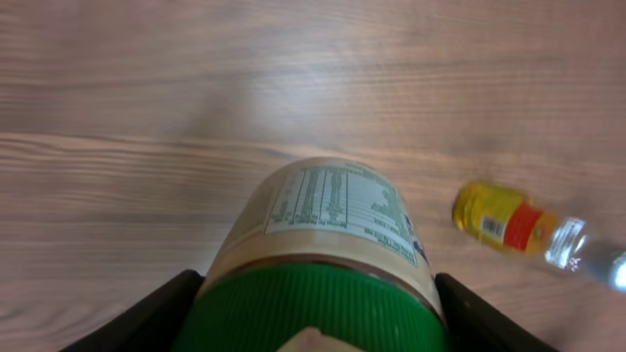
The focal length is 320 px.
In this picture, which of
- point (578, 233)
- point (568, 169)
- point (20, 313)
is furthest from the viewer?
point (568, 169)

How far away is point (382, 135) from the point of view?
339 mm

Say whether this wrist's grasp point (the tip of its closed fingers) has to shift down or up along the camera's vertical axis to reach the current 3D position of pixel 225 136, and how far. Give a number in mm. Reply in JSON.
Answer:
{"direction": "up", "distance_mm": 73}

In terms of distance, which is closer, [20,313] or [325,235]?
[325,235]

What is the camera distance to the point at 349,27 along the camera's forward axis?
1.023ft

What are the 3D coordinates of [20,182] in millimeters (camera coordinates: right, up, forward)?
(-260, -5, 278)

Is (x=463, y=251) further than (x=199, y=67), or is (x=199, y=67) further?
(x=463, y=251)

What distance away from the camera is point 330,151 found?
330mm

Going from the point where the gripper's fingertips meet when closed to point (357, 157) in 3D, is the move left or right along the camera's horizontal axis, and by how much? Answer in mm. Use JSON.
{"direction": "right", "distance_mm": 47}

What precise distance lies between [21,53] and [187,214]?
19.1 centimetres

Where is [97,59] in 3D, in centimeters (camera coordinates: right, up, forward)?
(-18.9, 10.3, 27.4)

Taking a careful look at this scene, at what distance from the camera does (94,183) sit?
291 millimetres

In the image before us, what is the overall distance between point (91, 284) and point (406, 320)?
1.137 ft

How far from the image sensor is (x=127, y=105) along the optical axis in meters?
0.28

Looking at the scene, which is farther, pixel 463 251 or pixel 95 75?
pixel 463 251

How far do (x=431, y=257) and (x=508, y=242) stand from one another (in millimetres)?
100

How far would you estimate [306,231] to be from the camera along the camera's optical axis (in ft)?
0.25

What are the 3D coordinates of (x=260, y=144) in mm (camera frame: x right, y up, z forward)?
(-53, 32, 315)

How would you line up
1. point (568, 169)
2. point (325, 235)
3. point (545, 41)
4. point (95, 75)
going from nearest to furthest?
point (325, 235)
point (95, 75)
point (545, 41)
point (568, 169)

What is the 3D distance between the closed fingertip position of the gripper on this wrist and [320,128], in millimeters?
244

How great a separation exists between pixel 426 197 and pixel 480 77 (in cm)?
14.4

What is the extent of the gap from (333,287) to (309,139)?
0.27 metres

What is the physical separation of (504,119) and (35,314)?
0.53m

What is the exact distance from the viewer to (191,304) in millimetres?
85

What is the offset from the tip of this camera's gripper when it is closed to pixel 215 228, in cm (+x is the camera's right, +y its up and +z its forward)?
(-9.9, -1.8, 22.6)

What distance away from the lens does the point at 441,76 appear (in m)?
0.34

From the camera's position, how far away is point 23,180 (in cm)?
27.9
